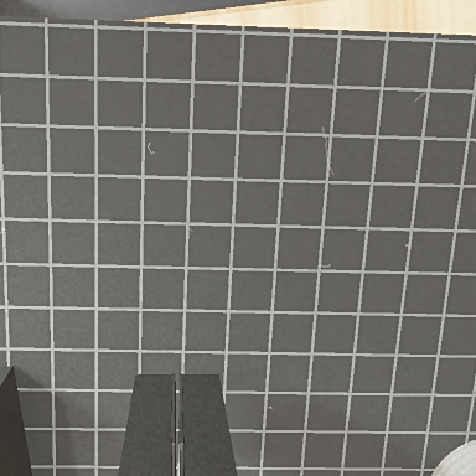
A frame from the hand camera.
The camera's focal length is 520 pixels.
How far must I push the gripper forward so the fingertips line up with point column 370, row 78? Tell me briefly. Estimated 2.8 cm.
Does the ray from the fingers go within 5 cm of point column 370, row 78? Answer yes or no. no
What would it take, sideways and vertically, for the arm to point at point column 233, row 321? Tell me briefly. 1.9 cm to the right and 1.5 cm up, roughly.
